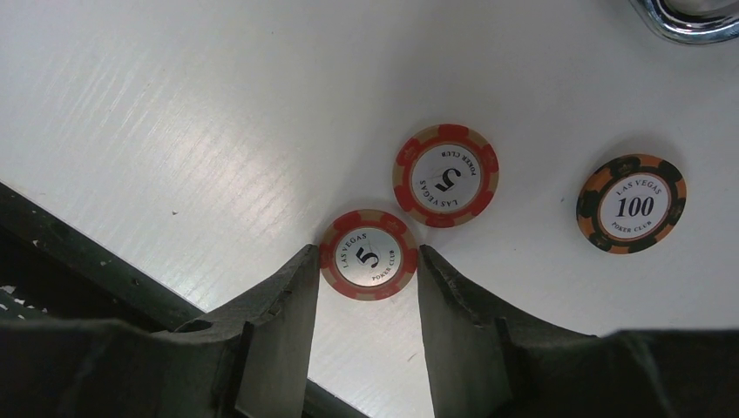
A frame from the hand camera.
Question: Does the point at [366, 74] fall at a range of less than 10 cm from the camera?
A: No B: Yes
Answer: A

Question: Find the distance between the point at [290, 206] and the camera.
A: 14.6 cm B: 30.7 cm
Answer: A

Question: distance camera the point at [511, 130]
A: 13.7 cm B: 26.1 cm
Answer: A

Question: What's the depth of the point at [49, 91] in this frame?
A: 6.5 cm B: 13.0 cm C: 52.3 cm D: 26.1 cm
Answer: B

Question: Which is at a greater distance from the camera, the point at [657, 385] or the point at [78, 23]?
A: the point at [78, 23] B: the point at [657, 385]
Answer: A

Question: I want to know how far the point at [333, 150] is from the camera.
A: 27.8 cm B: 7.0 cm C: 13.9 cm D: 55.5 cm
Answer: C

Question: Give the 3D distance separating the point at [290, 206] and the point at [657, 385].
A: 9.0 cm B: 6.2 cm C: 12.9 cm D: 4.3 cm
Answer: C

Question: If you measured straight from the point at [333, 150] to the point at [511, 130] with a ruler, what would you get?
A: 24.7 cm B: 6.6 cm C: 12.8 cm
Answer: B

